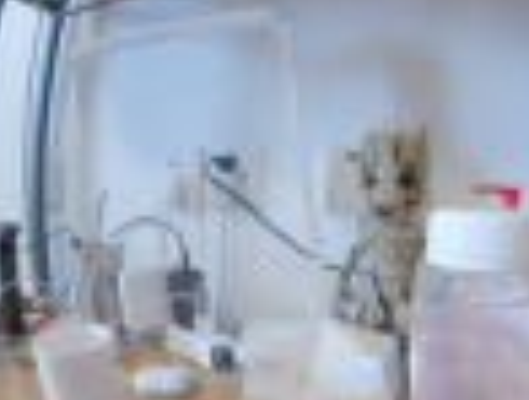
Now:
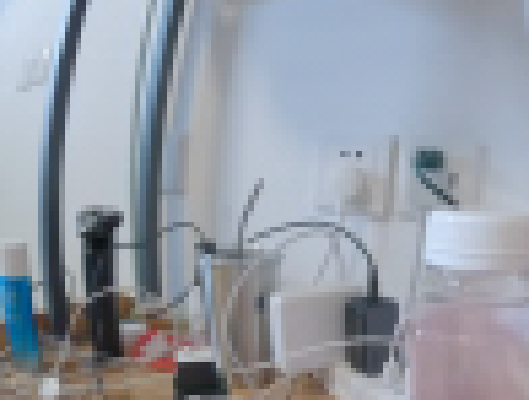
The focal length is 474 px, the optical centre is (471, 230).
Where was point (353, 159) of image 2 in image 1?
[176, 168]
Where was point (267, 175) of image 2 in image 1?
[111, 185]
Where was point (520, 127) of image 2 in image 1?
[290, 130]
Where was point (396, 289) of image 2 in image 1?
[207, 264]
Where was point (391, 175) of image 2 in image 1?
[201, 177]
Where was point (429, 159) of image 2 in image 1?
[222, 162]
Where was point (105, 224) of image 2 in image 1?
[9, 233]
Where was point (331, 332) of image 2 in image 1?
[160, 298]
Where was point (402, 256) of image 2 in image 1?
[213, 240]
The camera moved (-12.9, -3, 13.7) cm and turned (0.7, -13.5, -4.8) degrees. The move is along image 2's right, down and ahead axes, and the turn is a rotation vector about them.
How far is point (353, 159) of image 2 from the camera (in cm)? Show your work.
Same point in image 1: (176, 168)
Lens distortion: too large to triangulate
Depth by eye ≈ 48.0 cm
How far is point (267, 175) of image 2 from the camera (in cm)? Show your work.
Same point in image 1: (111, 185)
Lens distortion: too large to triangulate
Depth by eye ≈ 50.1 cm
